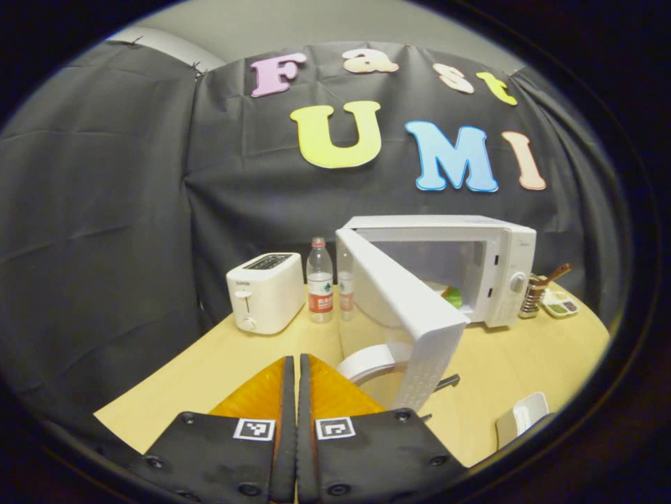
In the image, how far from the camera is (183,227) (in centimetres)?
73.5

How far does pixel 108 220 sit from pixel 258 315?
23.07 inches

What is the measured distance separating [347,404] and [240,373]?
0.362 metres

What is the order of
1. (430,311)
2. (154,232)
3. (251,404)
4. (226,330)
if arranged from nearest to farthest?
1. (251,404)
2. (430,311)
3. (226,330)
4. (154,232)

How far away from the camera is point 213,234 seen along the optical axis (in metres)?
0.813

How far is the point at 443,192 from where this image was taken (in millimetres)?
745

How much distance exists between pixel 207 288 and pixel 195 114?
0.966m

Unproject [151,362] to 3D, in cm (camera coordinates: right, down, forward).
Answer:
(-63.4, 45.9, 49.7)

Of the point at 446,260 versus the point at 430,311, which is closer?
the point at 430,311

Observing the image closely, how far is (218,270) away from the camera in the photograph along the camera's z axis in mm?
862

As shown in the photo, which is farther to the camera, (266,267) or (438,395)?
(266,267)

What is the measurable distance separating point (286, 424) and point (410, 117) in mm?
974

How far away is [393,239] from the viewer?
0.421 metres

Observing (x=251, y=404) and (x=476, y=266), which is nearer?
(x=251, y=404)

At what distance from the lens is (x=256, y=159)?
0.749 m

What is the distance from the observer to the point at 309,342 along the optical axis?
0.460 meters

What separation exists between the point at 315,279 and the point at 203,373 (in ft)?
1.176

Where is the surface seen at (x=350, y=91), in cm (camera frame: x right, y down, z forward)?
(10.1, -74.5, 69.6)

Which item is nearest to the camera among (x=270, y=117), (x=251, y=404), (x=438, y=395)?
(x=251, y=404)

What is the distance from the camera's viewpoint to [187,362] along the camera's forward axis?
0.342 m

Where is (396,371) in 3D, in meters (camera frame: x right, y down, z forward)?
(0.042, 0.083, 0.119)

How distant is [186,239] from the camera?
2.470 ft

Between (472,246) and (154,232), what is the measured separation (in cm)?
97.2
